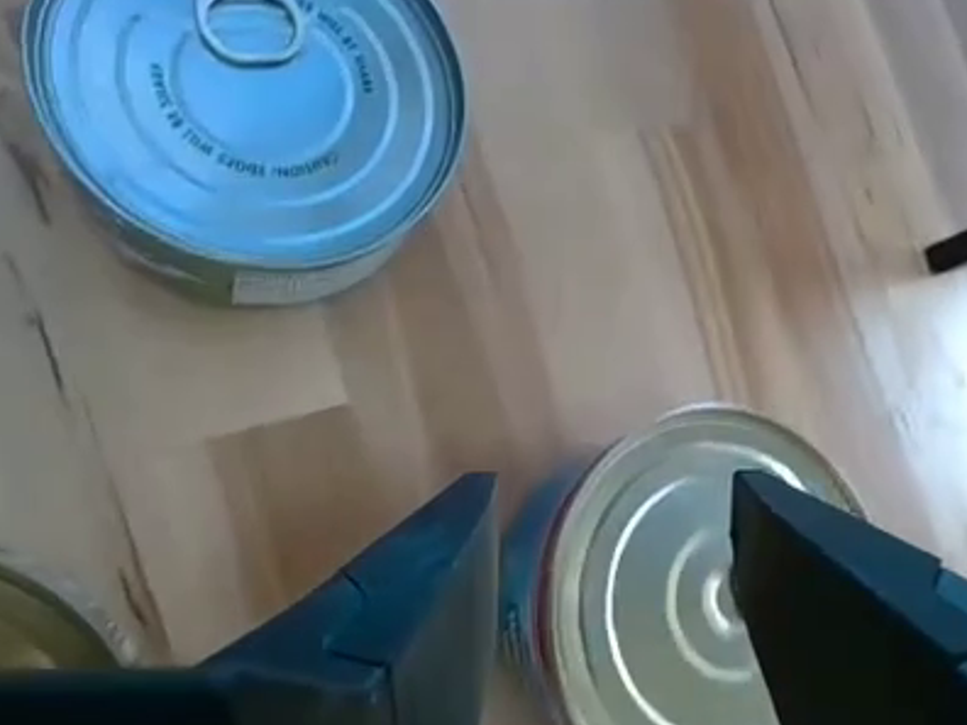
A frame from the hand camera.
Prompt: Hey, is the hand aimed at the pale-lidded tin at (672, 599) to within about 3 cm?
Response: no

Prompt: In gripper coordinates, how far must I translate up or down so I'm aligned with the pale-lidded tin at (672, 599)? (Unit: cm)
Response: Down: 5 cm.

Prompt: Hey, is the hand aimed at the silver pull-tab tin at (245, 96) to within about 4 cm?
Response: no

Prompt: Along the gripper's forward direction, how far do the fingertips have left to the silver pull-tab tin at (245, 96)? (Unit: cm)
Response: About 8 cm.

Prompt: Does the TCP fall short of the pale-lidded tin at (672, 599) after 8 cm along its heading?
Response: no

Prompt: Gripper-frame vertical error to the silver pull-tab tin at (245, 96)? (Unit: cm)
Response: Up: 5 cm.

